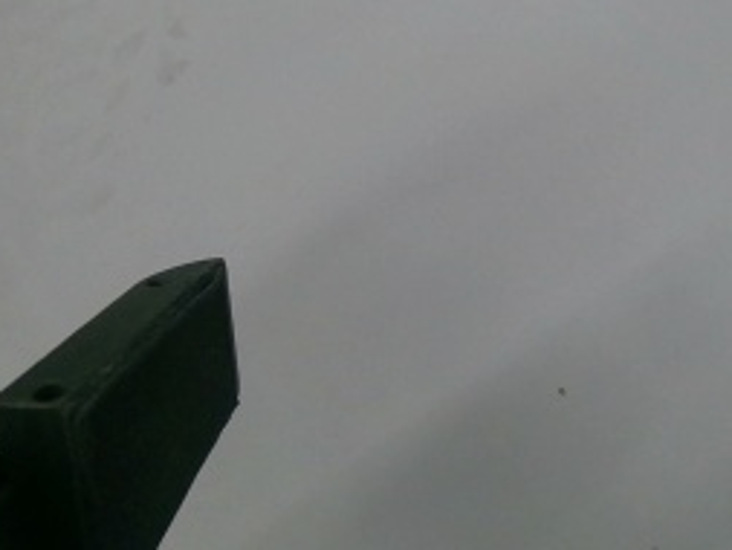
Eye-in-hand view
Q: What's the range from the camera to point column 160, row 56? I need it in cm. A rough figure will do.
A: 24 centimetres.
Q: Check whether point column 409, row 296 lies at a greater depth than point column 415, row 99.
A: No.
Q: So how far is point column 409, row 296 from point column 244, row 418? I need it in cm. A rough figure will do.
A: 5 centimetres.
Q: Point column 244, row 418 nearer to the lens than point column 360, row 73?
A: Yes.
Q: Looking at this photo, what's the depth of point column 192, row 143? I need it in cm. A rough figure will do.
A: 21 centimetres.
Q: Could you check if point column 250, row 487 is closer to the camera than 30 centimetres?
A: Yes.
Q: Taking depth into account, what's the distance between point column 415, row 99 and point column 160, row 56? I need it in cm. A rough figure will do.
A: 11 centimetres.
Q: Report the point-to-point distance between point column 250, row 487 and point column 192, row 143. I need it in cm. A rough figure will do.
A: 12 centimetres.
